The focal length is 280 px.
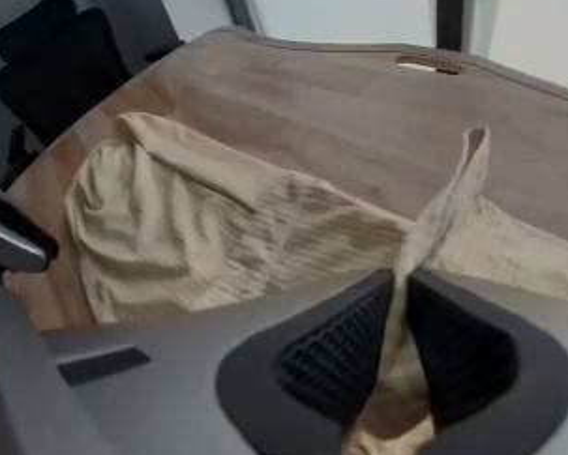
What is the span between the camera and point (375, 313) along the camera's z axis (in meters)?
0.107

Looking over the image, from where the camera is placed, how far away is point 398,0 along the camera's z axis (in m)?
0.558

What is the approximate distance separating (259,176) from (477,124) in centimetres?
26.5

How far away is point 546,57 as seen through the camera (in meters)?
0.406

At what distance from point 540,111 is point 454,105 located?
0.387 feet

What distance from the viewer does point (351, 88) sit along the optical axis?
1.227ft

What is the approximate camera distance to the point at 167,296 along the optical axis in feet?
0.954

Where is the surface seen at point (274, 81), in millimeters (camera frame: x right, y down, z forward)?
(-29, -241, 453)

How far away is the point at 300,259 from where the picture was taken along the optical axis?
0.823 ft

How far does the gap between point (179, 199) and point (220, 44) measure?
51.0 cm

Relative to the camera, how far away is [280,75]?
0.459m

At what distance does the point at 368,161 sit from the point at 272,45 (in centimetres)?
42.2

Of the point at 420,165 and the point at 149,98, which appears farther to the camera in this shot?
the point at 149,98

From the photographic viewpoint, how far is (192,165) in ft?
1.232

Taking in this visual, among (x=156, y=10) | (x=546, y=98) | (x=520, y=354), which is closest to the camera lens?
(x=520, y=354)

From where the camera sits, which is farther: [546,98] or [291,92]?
[291,92]

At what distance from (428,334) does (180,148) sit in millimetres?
395

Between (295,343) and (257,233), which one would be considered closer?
(295,343)

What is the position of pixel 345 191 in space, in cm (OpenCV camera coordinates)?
(6.0, -3.4, 28.3)

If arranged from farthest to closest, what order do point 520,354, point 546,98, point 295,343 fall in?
1. point 546,98
2. point 295,343
3. point 520,354

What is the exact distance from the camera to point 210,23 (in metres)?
0.987

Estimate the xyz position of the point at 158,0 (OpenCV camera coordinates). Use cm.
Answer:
(-52.7, -73.7, 84.4)

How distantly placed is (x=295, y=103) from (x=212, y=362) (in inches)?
15.34
